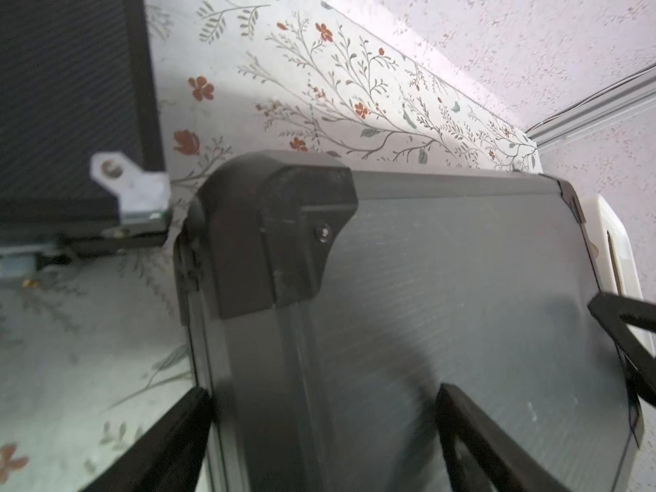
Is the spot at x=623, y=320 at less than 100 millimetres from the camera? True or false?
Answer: False.
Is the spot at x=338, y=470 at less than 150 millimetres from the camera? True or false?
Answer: True.
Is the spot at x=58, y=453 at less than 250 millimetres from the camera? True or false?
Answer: True.
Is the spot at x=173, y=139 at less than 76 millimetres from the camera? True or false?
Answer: False.
